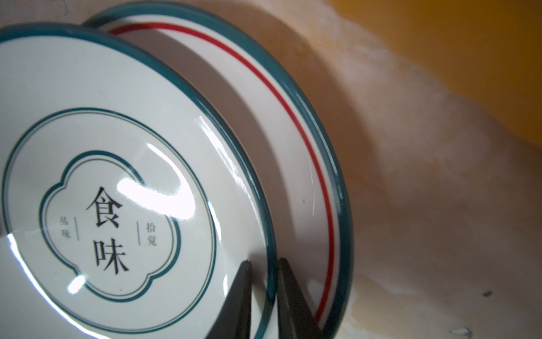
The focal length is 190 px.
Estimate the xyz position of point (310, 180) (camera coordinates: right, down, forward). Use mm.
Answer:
(21, 8, 86)

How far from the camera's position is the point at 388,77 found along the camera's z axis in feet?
0.259

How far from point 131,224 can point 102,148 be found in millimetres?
43

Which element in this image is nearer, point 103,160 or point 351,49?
point 351,49

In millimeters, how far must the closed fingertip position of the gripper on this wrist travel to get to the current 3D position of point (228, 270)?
19

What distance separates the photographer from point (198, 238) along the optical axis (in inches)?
4.02

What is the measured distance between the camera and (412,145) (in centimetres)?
8.1

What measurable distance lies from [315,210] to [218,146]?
0.052m

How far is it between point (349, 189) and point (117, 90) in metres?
0.120

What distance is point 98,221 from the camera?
0.113 metres

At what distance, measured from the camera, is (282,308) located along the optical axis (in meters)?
0.077

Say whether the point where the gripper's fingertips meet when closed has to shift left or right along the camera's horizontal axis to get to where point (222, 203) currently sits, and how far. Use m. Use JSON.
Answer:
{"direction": "left", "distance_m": 0.019}

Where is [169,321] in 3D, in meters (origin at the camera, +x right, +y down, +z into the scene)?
(-0.056, 0.090, 0.114)

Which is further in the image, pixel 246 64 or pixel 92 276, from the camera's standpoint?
pixel 92 276

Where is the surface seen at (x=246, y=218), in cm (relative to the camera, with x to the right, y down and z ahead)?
(-0.9, 2.6, 9.3)

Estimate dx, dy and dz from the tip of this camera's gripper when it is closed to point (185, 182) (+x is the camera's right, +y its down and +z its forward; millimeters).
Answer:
(-39, -40, 3)

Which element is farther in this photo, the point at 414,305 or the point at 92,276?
the point at 92,276

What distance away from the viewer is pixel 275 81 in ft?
0.262

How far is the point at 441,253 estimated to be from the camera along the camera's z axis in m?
0.084

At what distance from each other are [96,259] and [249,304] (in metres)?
0.105

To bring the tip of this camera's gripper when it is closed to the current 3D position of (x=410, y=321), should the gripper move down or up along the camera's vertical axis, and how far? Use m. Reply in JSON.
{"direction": "down", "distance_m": 0.022}

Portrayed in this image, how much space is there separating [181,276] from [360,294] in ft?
0.319

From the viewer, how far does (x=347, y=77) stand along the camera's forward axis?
0.274 ft

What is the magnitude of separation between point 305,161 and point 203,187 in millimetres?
51

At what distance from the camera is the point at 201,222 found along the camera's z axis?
10.0 centimetres
